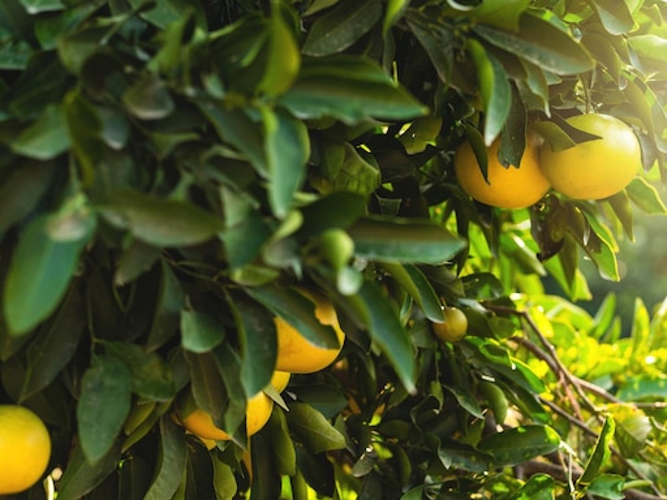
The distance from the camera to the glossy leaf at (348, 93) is 90.0 centimeters.
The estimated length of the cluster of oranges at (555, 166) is 15.9 centimeters.
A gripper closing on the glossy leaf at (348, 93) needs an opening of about 4.5 centimeters.
